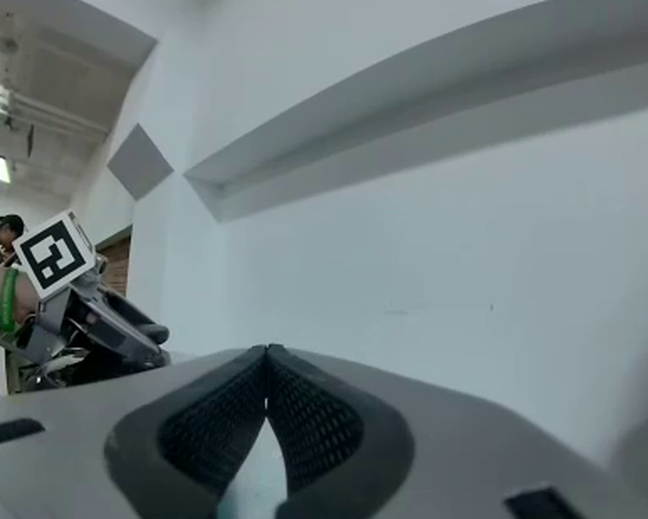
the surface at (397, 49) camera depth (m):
0.350
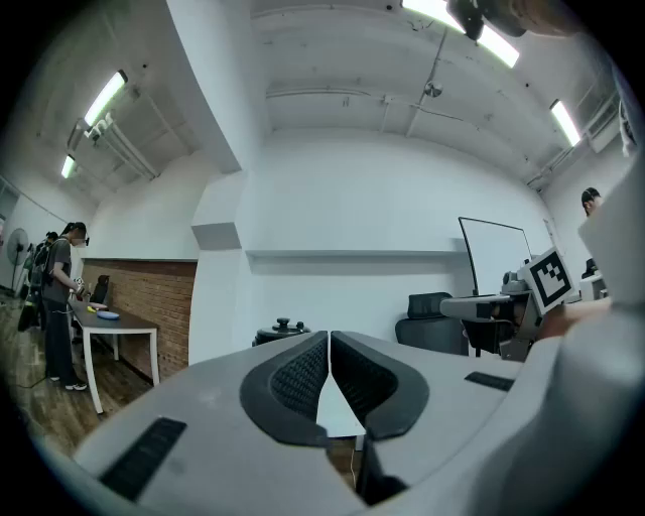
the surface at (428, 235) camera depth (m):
1.061
